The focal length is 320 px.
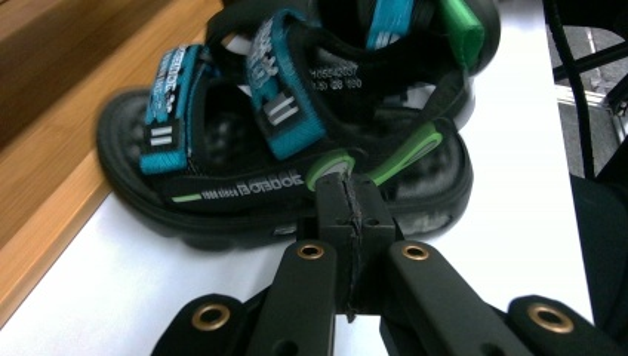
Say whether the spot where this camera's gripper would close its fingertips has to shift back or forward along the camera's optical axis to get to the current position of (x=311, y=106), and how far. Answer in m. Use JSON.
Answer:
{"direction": "forward", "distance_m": 0.023}

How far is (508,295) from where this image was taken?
0.151 metres

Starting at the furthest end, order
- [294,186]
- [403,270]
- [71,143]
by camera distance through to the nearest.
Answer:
1. [71,143]
2. [294,186]
3. [403,270]

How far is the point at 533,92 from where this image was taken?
0.765 feet

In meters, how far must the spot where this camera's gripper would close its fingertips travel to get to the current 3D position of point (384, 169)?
0.035

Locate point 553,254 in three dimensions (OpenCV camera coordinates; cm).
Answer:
(12.2, 3.9, 16.3)

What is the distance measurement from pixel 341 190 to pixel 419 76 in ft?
0.291

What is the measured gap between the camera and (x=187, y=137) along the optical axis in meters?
0.151

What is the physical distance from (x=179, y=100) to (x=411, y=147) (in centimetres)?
11.0

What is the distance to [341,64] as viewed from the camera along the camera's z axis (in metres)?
0.155

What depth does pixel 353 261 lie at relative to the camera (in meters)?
0.080

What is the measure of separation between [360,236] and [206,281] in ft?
0.343

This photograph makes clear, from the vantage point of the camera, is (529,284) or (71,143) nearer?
(529,284)

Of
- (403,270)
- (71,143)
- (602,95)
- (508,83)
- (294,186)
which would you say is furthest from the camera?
(602,95)

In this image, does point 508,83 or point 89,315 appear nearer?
point 89,315

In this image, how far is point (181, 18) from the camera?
0.886 feet

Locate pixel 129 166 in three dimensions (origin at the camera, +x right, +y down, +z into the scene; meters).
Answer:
(-0.096, -0.006, 0.166)

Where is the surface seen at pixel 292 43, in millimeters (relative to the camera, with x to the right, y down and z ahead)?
(-9, -58, 140)

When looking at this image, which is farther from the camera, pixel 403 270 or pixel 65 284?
pixel 65 284

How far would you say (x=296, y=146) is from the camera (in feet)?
0.463

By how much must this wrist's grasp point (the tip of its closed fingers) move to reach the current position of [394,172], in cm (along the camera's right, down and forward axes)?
(2.6, -1.0, 2.9)

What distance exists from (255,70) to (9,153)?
16.3 centimetres

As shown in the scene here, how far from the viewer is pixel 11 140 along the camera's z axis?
195mm

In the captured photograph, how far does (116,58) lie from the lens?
0.240 m

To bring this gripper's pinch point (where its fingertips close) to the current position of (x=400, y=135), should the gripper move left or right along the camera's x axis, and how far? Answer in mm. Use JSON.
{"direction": "right", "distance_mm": 27}

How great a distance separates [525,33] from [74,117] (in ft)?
1.164

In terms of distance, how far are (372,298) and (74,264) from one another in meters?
0.153
